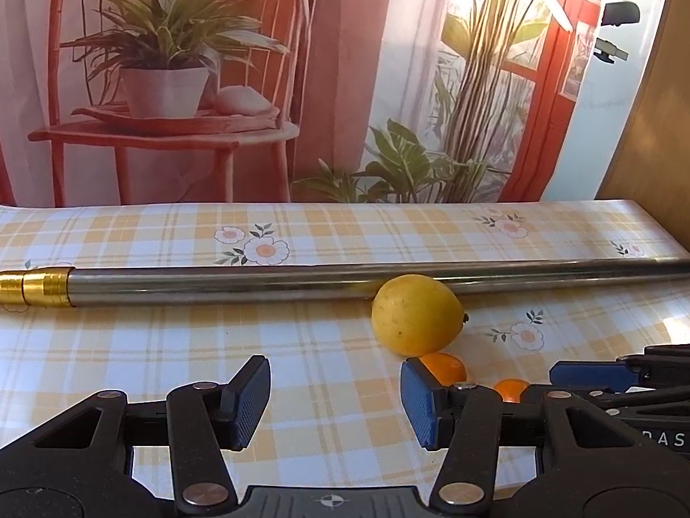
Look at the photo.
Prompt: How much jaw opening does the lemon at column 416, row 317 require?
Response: 2.3 inches

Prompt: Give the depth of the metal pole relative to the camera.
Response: 10.5 inches

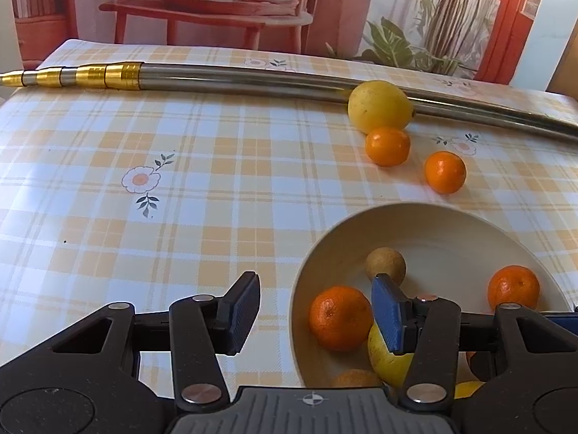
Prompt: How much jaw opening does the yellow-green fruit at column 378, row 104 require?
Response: 2.3 inches

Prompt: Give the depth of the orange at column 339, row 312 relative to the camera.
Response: 7.4 inches

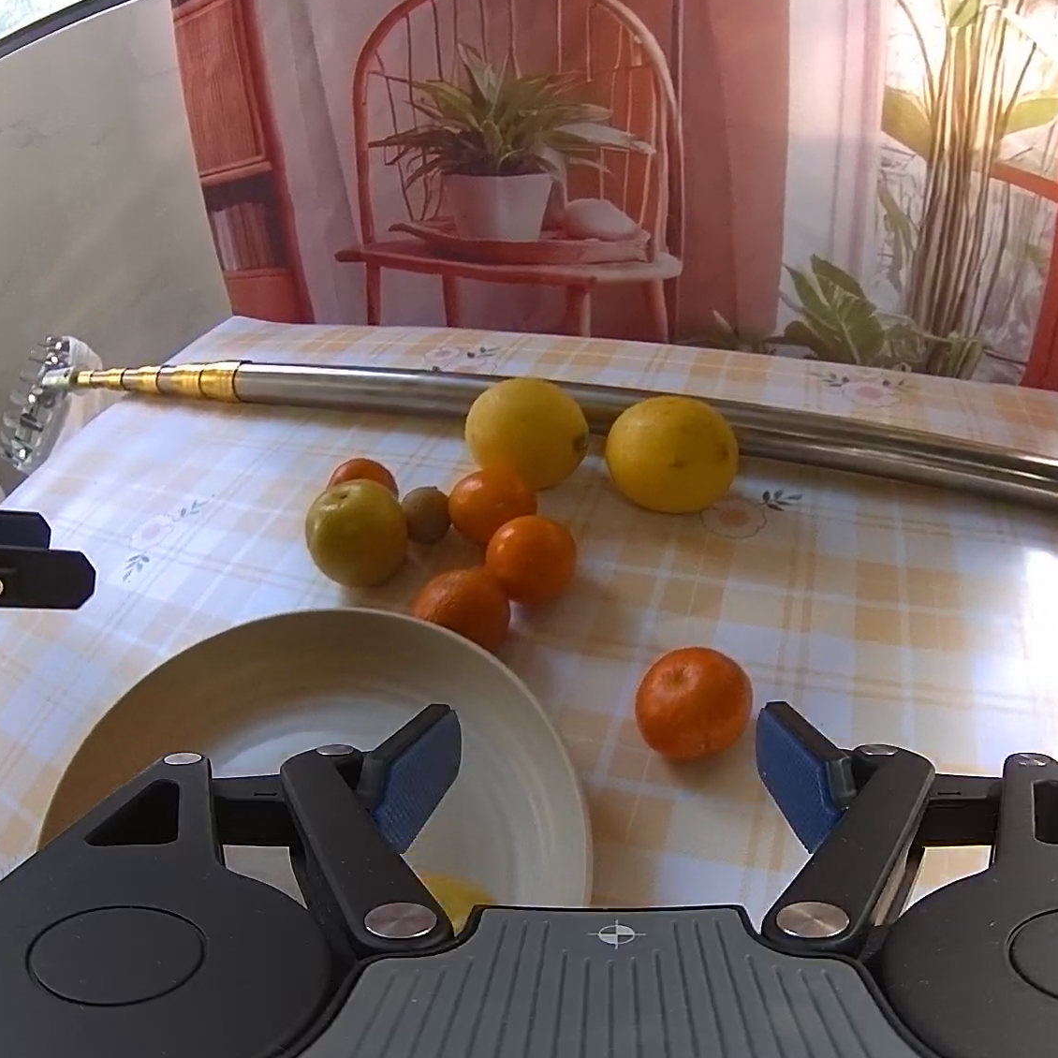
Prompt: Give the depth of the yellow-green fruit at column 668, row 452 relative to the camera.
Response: 11.8 inches

